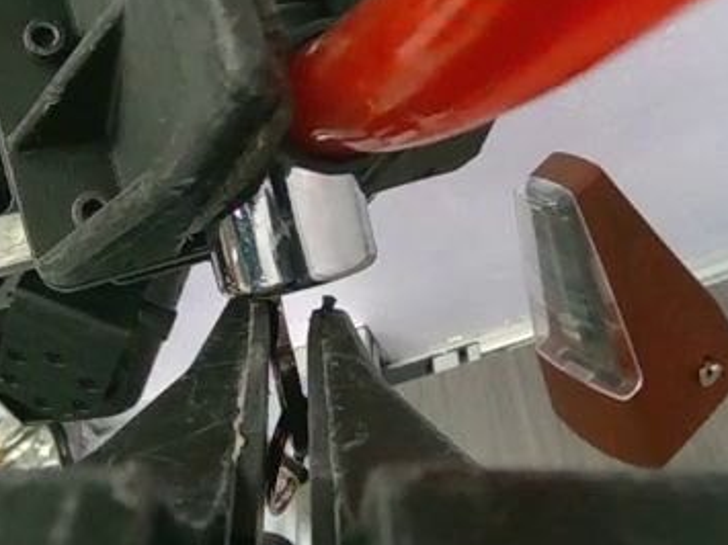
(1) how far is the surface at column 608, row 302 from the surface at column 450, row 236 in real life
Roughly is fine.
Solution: Around 22 cm.
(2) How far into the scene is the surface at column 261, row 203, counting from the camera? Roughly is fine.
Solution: Around 12 cm.
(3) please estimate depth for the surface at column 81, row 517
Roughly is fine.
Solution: Around 3 cm.
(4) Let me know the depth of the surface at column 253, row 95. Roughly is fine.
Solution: Around 7 cm.
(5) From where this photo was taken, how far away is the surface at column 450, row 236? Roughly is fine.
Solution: Around 72 cm.
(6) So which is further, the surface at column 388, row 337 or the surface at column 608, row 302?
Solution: The surface at column 388, row 337.
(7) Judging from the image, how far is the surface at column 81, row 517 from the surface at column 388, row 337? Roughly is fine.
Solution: Around 76 cm.
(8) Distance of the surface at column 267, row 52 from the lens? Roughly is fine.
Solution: Around 7 cm.
